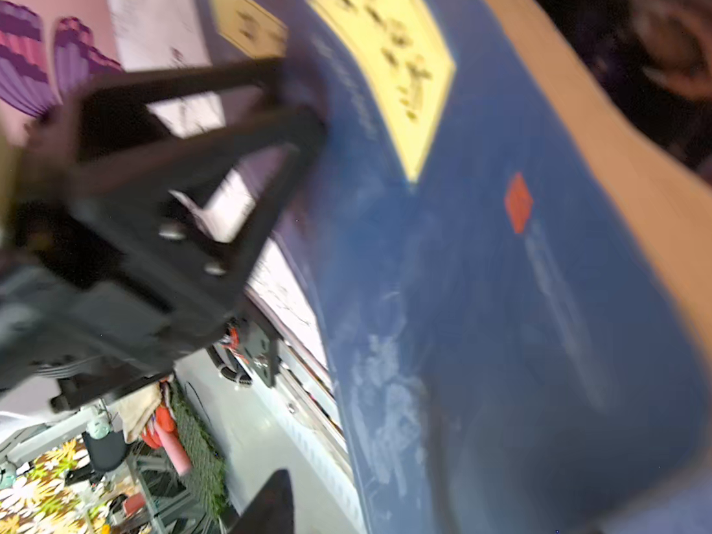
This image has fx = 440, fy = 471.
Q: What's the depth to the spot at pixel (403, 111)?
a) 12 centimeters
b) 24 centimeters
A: a) 12 centimeters
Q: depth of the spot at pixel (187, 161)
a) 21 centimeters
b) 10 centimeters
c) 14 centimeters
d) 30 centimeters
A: c) 14 centimeters
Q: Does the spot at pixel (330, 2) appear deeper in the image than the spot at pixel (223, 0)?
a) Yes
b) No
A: b) No
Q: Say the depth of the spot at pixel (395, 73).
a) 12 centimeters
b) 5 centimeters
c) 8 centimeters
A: a) 12 centimeters
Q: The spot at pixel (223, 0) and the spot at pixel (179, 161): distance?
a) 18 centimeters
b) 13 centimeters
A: b) 13 centimeters
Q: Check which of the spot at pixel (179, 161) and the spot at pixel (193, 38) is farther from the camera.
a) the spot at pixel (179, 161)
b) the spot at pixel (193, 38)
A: b) the spot at pixel (193, 38)
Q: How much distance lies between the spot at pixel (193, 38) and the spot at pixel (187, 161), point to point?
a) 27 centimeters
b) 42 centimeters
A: a) 27 centimeters
